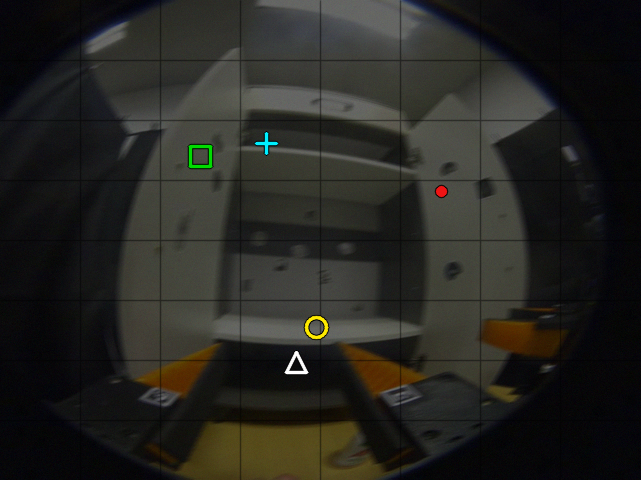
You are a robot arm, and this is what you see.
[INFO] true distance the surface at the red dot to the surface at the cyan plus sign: 58 cm.
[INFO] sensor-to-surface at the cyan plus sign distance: 66 cm.
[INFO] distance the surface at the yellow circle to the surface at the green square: 51 cm.
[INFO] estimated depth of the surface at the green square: 24 cm.
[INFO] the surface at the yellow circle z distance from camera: 52 cm.
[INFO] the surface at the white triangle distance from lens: 60 cm.
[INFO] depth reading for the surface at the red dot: 45 cm.
